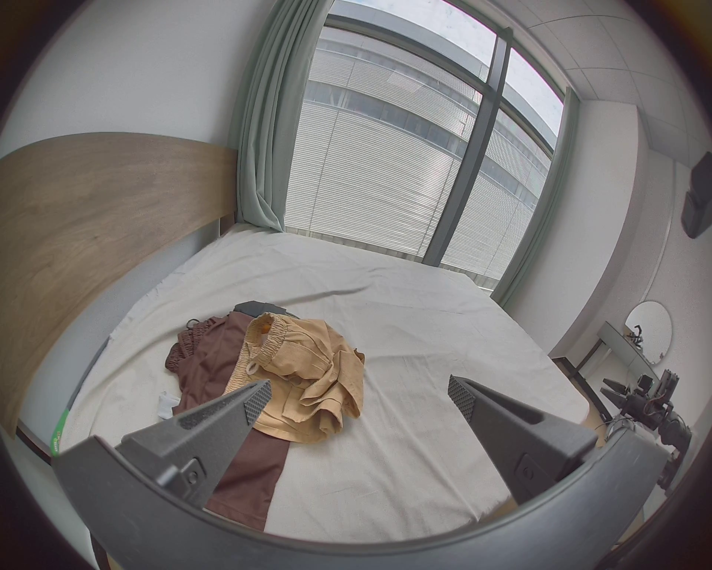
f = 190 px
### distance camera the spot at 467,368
58.9 centimeters

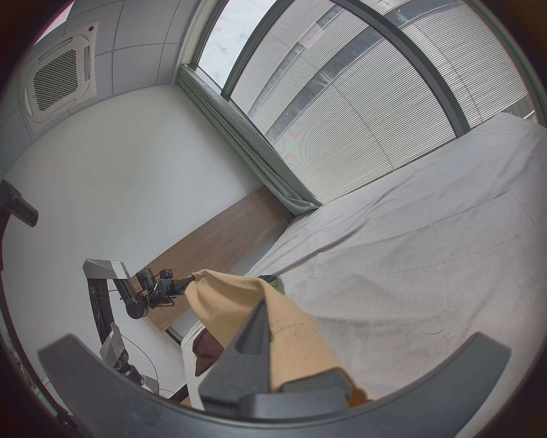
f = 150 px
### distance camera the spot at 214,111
129.5 centimeters

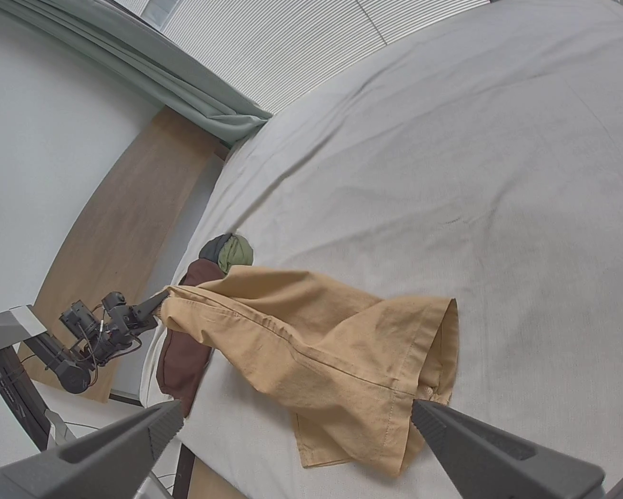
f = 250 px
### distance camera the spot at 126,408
72.5 centimeters

